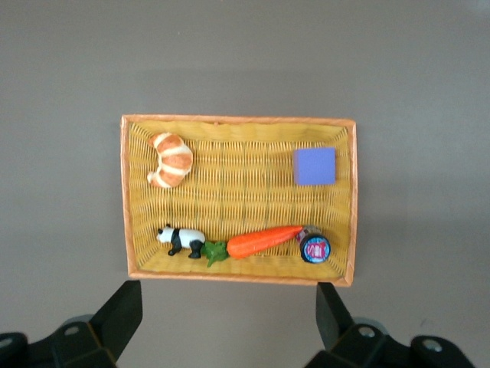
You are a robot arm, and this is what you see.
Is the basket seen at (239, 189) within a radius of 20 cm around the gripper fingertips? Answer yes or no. no
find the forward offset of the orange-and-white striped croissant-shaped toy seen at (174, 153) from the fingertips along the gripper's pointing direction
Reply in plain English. 35.5 cm from the fingertips.
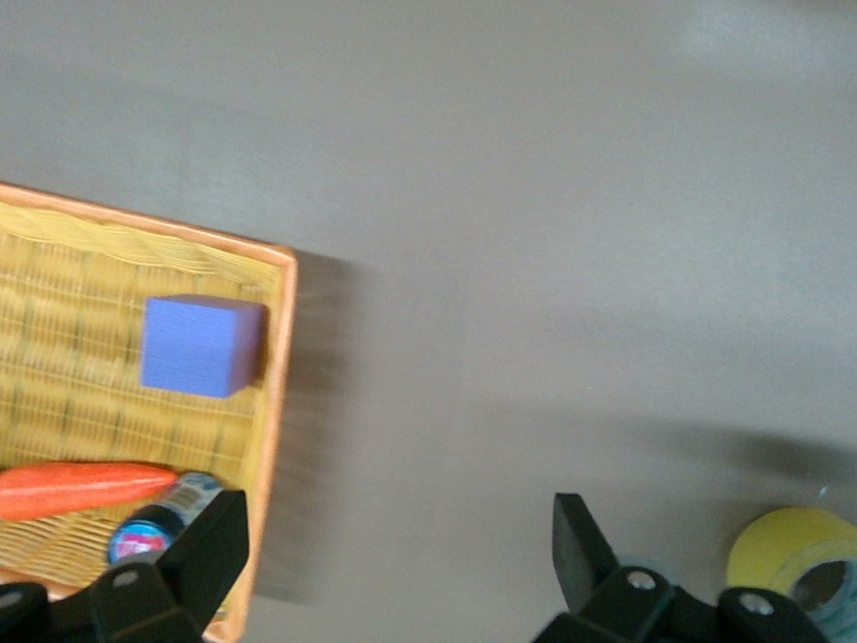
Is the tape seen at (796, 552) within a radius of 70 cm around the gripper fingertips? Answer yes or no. yes
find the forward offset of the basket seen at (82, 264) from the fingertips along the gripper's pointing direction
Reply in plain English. 24.7 cm from the fingertips.
